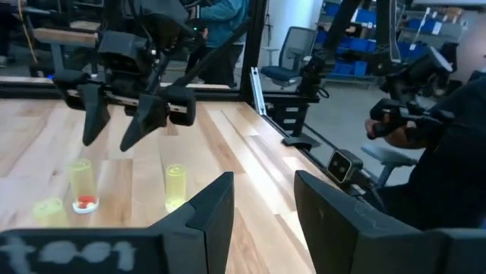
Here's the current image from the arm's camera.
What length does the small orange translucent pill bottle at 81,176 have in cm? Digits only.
6.5

